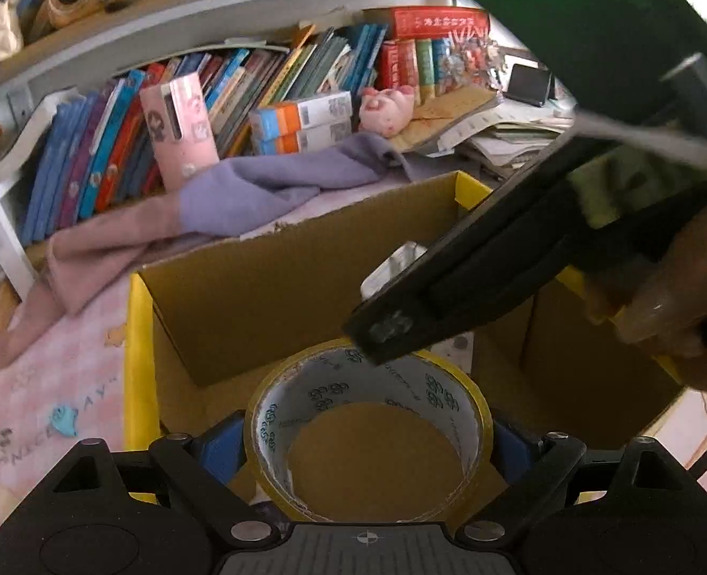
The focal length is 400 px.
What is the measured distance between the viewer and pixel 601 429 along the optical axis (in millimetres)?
199

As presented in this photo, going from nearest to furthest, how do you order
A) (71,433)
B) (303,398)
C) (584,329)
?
(303,398), (584,329), (71,433)

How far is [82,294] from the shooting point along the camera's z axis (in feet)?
1.319

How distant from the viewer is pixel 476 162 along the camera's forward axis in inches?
22.61

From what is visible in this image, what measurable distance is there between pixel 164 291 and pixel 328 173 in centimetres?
35.5

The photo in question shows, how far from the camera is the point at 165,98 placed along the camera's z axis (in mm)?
420

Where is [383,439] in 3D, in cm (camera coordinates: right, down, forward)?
(2.0, 10.2, 25.3)

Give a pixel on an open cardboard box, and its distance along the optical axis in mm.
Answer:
[241, 302], 271 mm

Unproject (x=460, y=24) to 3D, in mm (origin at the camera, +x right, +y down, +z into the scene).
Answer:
(193, -502, 616)

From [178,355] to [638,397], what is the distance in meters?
0.298

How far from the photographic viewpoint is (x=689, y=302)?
70mm

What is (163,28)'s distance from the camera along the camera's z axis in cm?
56.0

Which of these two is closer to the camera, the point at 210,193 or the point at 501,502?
the point at 501,502

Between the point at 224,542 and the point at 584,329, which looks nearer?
the point at 224,542

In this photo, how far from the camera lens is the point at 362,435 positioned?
10.11 inches

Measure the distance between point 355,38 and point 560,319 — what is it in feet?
1.900

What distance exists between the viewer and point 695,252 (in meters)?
0.065

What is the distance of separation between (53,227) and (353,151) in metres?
0.498
